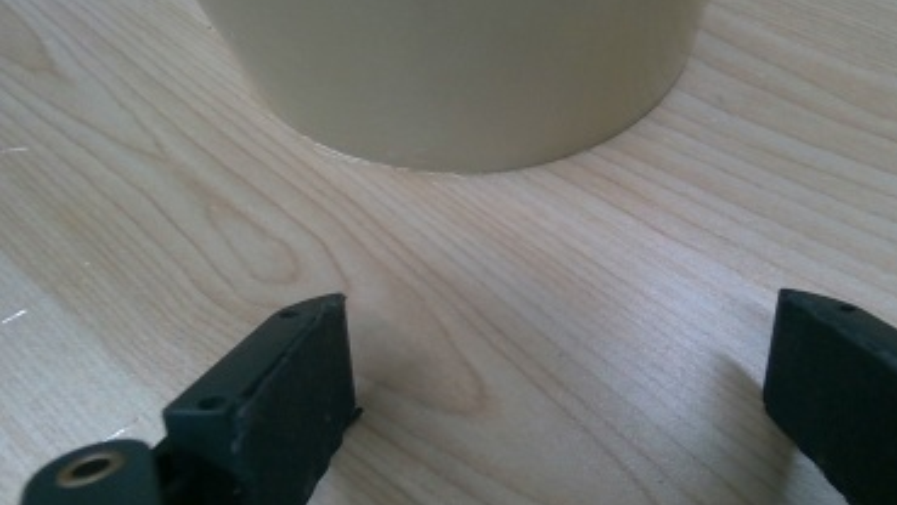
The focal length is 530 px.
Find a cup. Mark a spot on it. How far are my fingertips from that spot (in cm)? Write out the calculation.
Where the fingertips would meet: pixel (556, 312), depth ~ 11.2 cm
Cup: pixel (433, 81), depth ~ 10.4 cm
Forward = object depth - fingertip depth = 10.4 - 11.2 = -0.8 cm
Right of the fingertips ~ -2.5 cm
Down from the fingertips ~ -4.6 cm
Straight-line distance = sqrt(forward**2 + right**2 + down**2) = sqrt((-0.8)**2 + (-2.5)**2 + (-4.6)**2) = 5.3 cm
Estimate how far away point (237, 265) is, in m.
0.12
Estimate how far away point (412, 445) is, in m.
0.10
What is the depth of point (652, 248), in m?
0.12
